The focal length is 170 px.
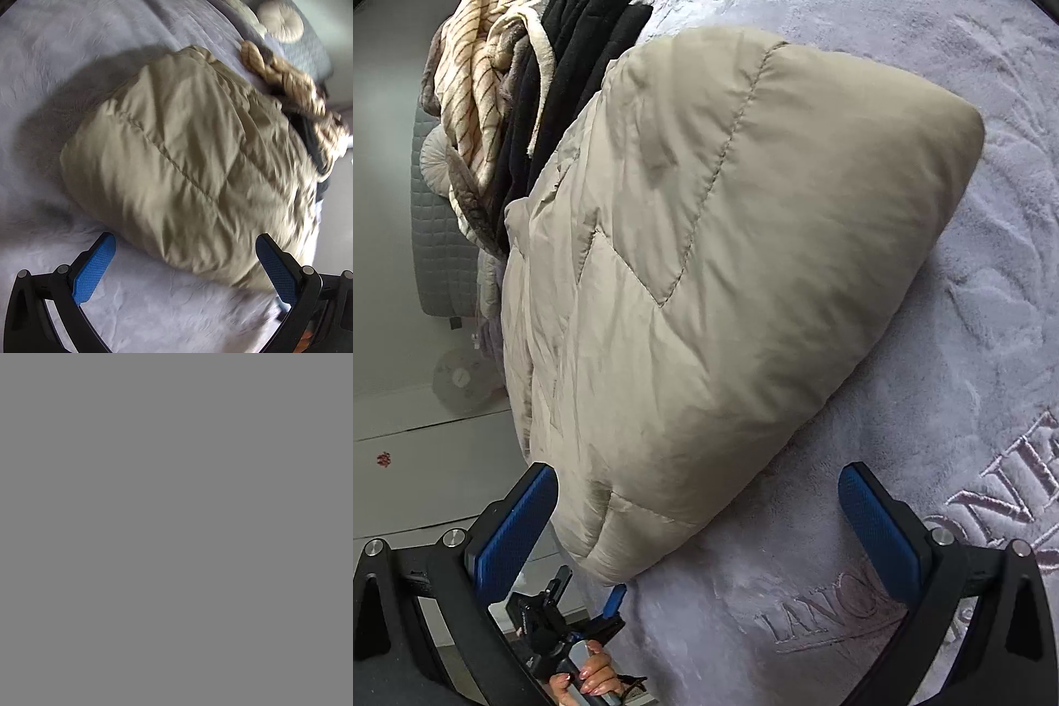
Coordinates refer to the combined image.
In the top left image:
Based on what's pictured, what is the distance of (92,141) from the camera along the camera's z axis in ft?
0.28

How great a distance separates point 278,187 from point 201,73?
0.14m

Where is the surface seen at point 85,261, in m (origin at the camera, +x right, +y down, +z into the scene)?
(-0.048, 0.043, 0.071)

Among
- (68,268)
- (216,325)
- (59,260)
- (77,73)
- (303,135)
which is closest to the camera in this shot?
(68,268)

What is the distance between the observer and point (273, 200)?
0.469 feet

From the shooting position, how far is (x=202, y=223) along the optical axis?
11.5cm

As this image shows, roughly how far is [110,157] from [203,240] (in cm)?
8.4

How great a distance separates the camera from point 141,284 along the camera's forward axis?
137 millimetres

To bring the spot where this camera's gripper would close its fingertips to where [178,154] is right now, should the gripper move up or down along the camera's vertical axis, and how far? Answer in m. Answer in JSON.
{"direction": "up", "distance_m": 0.058}

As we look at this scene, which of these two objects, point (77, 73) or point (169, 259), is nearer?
point (169, 259)

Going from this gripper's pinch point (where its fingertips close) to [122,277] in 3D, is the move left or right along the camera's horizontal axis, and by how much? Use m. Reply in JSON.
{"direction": "left", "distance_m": 0.057}

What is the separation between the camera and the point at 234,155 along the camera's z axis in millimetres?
137

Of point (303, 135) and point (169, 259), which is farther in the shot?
point (303, 135)

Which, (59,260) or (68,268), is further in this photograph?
(59,260)

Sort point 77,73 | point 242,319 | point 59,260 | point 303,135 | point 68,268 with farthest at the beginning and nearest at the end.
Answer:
point 303,135 > point 242,319 > point 77,73 > point 59,260 > point 68,268

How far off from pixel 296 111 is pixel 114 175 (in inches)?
18.63

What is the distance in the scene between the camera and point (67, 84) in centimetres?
12.4

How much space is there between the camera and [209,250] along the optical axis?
0.11 metres

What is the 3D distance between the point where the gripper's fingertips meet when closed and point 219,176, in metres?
0.05

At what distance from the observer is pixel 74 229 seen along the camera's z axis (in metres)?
0.12

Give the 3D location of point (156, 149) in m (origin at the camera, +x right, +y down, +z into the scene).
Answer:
(-0.014, -0.018, 0.111)

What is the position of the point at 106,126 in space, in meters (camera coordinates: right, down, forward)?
(-0.043, -0.031, 0.093)

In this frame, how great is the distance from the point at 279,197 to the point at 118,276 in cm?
17.6

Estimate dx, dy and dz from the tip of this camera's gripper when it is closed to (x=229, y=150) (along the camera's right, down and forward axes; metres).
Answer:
(0.038, -0.064, 0.007)

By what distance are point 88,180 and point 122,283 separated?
104 mm

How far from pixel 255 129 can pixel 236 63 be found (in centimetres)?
34.3

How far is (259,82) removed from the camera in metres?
0.41
